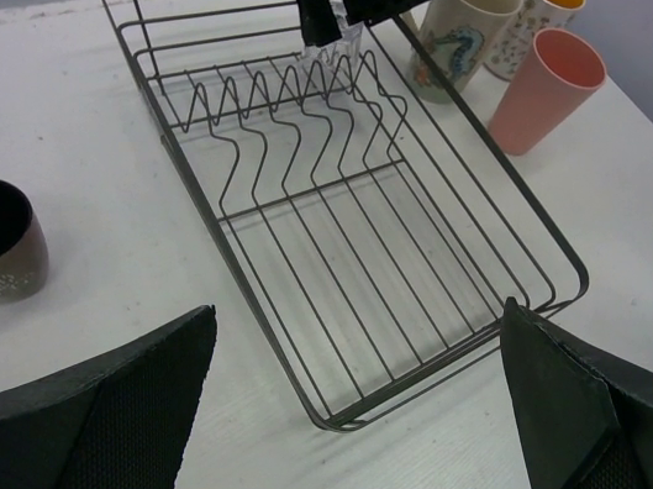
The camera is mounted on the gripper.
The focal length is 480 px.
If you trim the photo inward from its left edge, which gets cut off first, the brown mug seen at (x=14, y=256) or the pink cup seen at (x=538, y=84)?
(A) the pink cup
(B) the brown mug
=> B
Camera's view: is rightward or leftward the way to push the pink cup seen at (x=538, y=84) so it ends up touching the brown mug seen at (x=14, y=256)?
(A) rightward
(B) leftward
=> B
